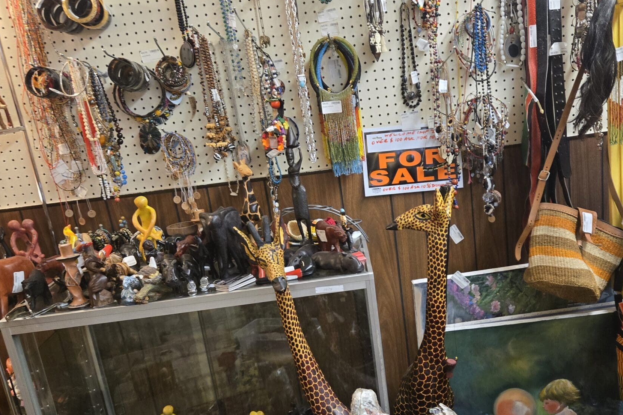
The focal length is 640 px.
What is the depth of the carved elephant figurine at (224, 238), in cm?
171.4
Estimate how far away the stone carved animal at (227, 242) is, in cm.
171.4
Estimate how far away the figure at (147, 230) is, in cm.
179.6
